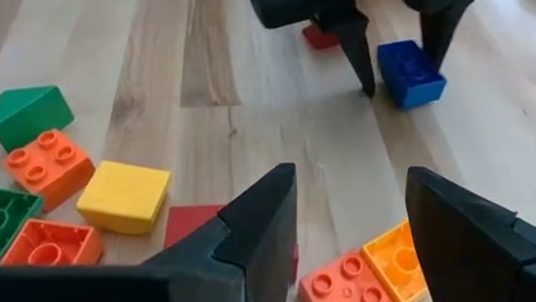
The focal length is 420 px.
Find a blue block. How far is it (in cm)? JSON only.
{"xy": [416, 83], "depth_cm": 28.3}
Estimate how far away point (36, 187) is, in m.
0.207
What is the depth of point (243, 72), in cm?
30.8
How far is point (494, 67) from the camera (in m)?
0.336
